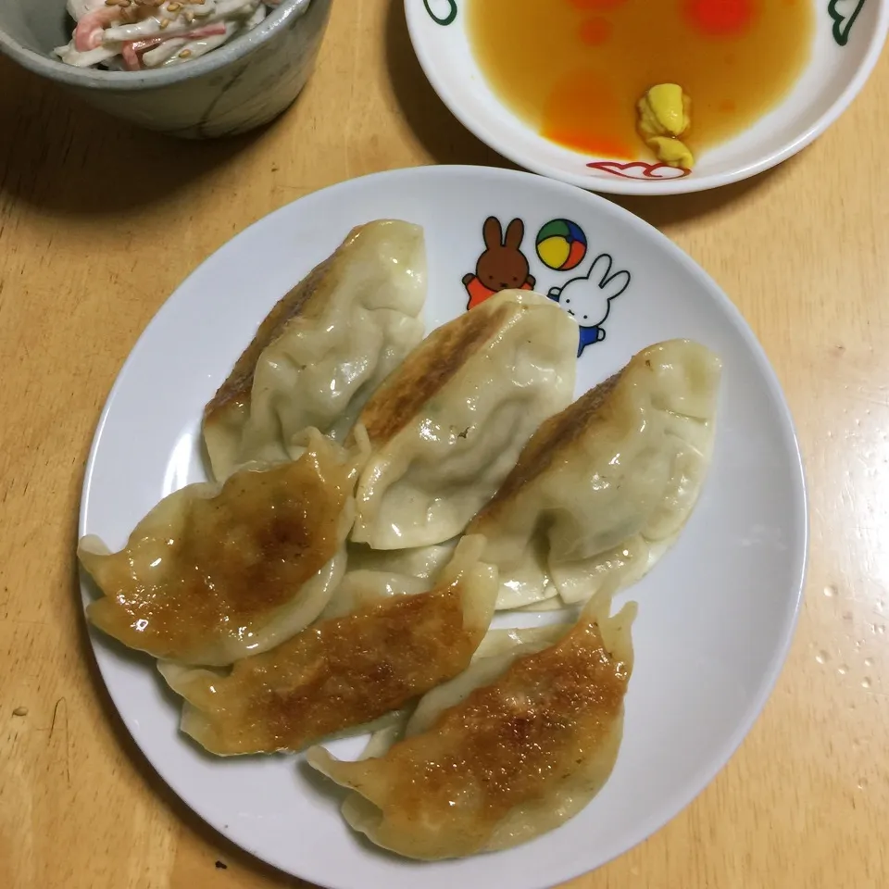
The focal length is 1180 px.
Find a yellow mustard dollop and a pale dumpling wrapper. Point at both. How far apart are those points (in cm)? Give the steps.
Yellow mustard dollop: pixel (666, 123), depth: about 31.8 cm
Pale dumpling wrapper: pixel (344, 668), depth: about 27.1 cm
Offset in the image plane: about 16.1 cm
Depth offset = 31.8 - 27.1 = 4.7 cm
Distance = sqrt(offset in the image plane^2 + depth offset^2) = sqrt(16.1^2 + 4.7^2) = 16.8 cm
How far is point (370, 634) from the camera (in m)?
0.271
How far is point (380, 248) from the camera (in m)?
0.293
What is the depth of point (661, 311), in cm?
29.1
